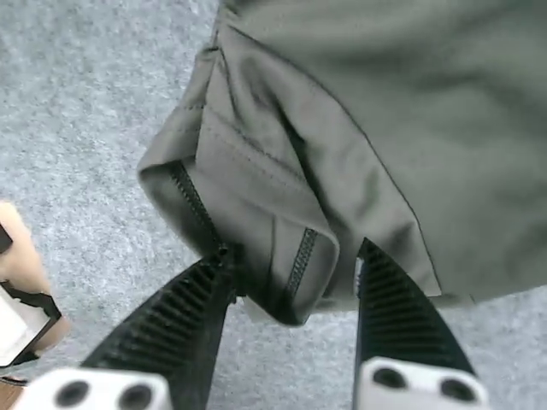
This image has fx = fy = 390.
What's the z-distance of the surface at (34, 369) from the camera? I need it in centimetres. Don't use digits.

twenty-five centimetres

What's the z-distance of the surface at (405, 149) from the camera? I need it in centimetres. Don't use digits.

fourteen centimetres

What's the z-distance of the surface at (328, 37) from the camera? I need it in centimetres. Don't use digits.

twelve centimetres

